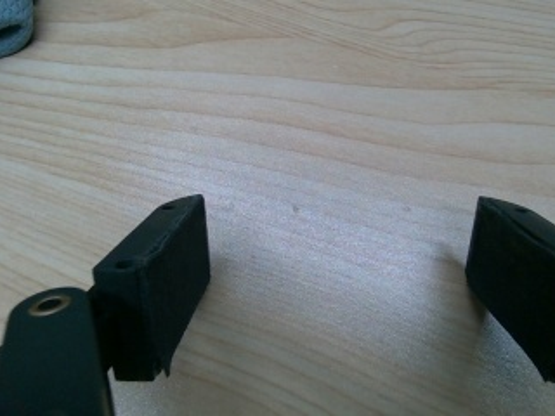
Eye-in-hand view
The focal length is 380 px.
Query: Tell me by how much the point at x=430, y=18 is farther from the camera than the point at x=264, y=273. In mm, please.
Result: approx. 47 millimeters
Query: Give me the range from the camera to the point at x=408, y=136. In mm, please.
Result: approx. 123 millimeters
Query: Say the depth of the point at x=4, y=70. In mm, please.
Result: approx. 149 millimeters
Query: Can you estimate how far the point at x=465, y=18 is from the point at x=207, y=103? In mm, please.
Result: approx. 112 millimeters
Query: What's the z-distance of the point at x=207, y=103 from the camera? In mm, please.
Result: approx. 135 millimeters
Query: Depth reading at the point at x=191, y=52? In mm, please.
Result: approx. 148 millimeters
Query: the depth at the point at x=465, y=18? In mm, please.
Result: approx. 150 millimeters
